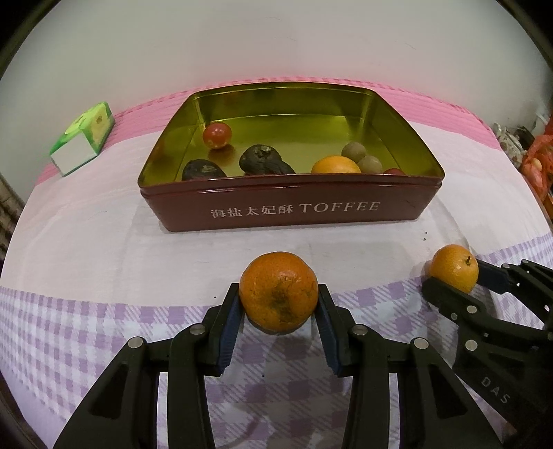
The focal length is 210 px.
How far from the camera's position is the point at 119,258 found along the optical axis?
148 millimetres

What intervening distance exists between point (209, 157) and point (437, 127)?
39.1cm

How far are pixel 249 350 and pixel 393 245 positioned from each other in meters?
0.13

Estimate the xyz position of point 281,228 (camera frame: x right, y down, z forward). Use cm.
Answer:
(0.3, -0.4, 16.2)

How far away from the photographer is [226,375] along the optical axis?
10.7 centimetres

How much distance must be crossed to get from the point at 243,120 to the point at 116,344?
281 mm

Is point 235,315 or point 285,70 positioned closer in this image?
point 235,315

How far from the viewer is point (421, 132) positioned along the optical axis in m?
0.25

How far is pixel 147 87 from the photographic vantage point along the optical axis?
0.30 meters

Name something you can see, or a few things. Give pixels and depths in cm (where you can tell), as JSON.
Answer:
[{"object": "small red fruit", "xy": [394, 171]}, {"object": "toffee tin", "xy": [294, 207], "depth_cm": 14.5}]

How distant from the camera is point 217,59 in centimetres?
29.4

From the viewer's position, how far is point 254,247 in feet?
0.50

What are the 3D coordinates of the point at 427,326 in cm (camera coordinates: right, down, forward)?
(11.0, 6.8, 11.7)

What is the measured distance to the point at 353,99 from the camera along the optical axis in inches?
9.03

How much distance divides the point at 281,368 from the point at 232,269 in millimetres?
74

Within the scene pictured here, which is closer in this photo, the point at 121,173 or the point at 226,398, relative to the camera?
the point at 226,398

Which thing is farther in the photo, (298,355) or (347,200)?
(347,200)

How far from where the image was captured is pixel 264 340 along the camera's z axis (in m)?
0.12
